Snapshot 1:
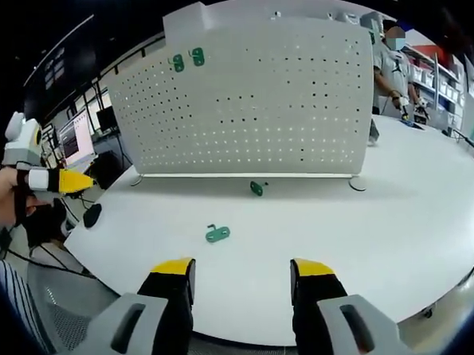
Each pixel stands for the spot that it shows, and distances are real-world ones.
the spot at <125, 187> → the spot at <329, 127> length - 0.655 m
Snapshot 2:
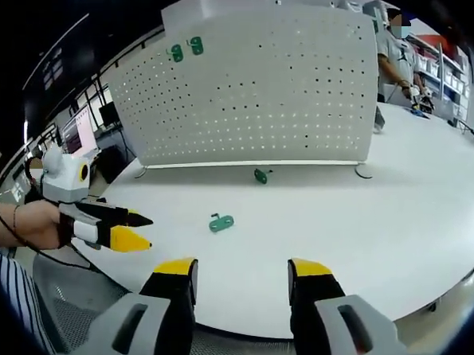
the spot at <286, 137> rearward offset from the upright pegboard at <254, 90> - 0.050 m
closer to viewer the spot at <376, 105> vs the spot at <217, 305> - the spot at <217, 305>
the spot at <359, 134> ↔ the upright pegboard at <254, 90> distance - 0.256 m
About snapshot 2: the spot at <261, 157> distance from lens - 0.415 m
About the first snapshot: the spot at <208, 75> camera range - 0.312 m
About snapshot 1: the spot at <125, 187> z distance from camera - 0.515 m
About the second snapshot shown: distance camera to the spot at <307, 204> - 0.294 m
